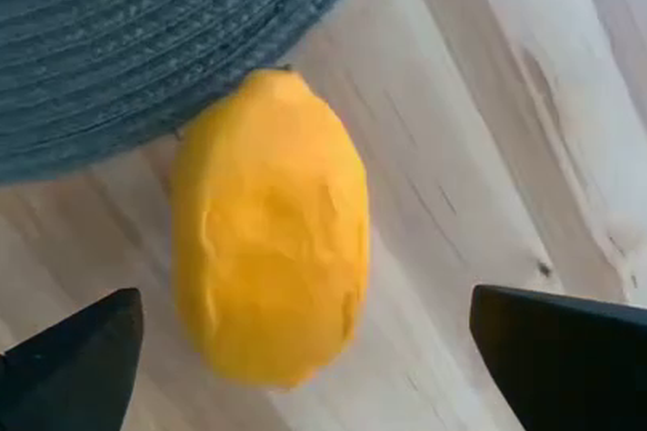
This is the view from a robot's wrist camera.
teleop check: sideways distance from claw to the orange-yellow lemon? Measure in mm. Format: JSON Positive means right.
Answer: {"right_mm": -8}
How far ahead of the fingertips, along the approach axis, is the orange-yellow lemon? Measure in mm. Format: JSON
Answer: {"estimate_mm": 5}
